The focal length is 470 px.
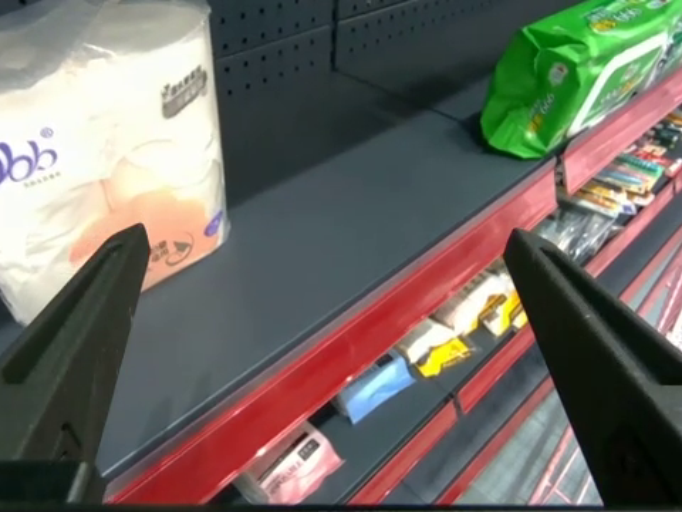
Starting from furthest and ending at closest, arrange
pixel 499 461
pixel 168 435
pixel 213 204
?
1. pixel 499 461
2. pixel 213 204
3. pixel 168 435

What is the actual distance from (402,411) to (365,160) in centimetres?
42.5

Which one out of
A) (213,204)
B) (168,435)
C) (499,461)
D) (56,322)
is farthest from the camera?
(499,461)

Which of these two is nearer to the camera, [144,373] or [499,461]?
[144,373]

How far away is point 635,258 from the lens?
4.275 ft

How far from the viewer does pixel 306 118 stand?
50.8cm

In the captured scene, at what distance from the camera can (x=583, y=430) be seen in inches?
3.98

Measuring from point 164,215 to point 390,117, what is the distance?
0.999 ft

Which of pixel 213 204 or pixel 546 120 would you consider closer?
pixel 213 204

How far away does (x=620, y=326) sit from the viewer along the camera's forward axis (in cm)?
10.1

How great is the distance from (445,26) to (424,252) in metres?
0.543

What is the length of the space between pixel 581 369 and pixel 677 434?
25 mm

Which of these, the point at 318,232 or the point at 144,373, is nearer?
the point at 144,373

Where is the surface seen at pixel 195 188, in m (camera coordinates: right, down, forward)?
(-0.095, -0.044, 0.295)

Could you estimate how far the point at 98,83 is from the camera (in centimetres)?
21.8

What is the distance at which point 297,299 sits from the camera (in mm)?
315

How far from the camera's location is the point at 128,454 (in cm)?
23.2

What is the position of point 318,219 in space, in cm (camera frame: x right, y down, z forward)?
(-1.9, -2.9, 37.9)

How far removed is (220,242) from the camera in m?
0.346

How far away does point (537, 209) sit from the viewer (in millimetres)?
450

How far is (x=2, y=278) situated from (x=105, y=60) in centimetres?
13.6

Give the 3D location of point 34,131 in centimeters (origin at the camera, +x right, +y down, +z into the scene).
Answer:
(-14.2, -5.8, 20.4)

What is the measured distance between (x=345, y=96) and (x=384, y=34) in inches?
7.41
